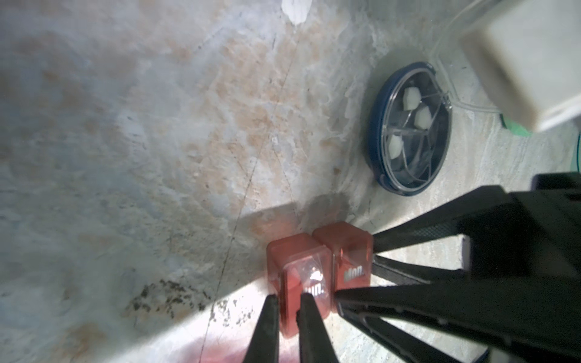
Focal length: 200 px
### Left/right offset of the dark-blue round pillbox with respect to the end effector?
right 0.078 m

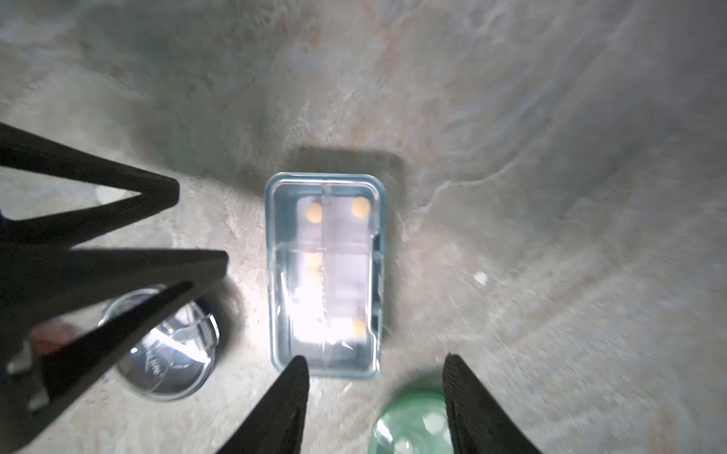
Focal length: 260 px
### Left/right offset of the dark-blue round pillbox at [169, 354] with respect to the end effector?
left 0.131 m

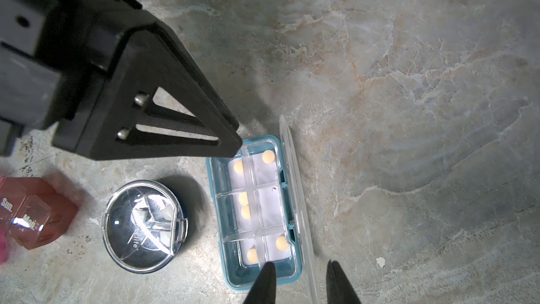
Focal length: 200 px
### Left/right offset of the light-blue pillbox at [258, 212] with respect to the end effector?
left 0.036 m

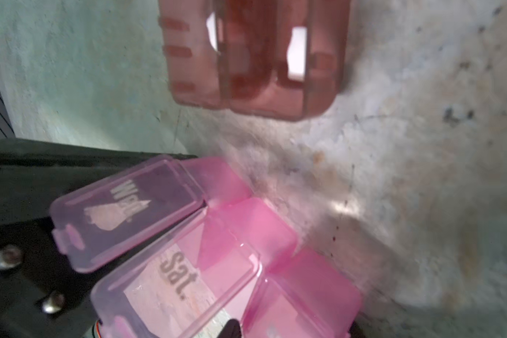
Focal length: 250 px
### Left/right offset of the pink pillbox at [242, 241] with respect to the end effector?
left 0.016 m

